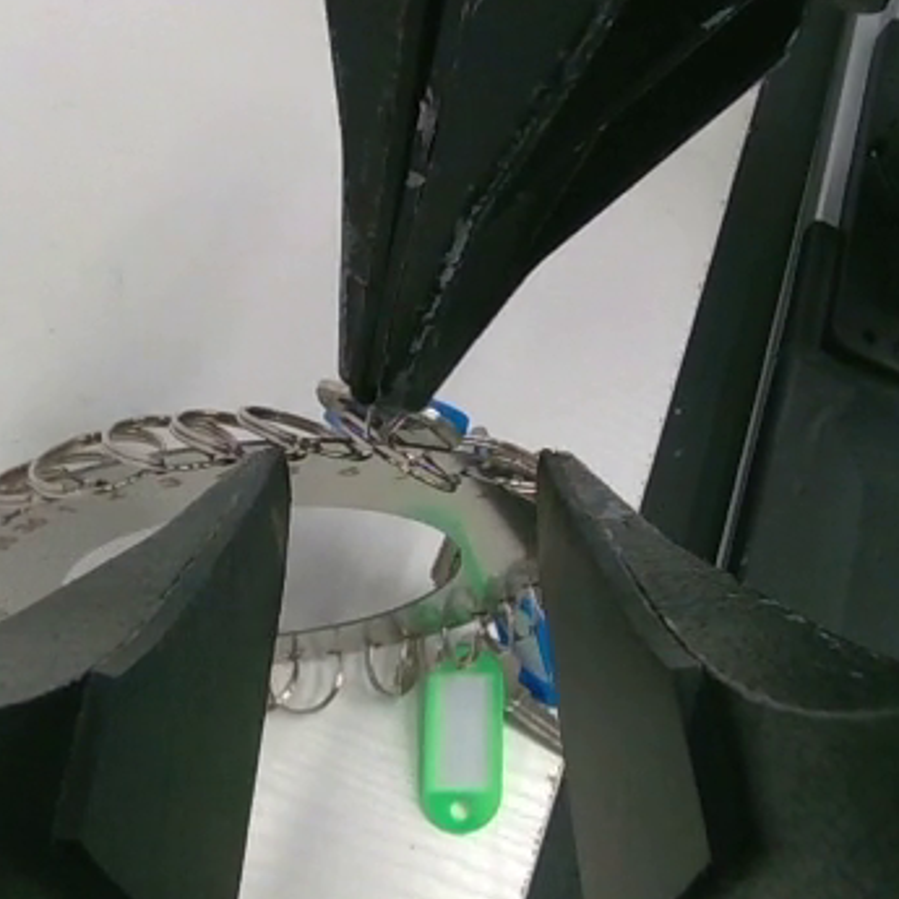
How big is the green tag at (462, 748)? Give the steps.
Actual size ~ 4.4 cm
Opposite edges: (462, 663), (462, 832)
Apparent size = 832 - 663 = 169 px
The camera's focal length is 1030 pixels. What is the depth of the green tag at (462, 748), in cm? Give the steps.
Distance from the camera = focal length * actual size / apparent size = 1030 * 4.4 / 169 = 26.8 cm
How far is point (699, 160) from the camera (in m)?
0.416
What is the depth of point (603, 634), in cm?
9.6
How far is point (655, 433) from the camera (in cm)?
35.2
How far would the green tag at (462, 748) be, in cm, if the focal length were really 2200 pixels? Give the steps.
Distance from the camera = focal length * actual size / apparent size = 2200 * 4.4 / 169 = 57.3 cm
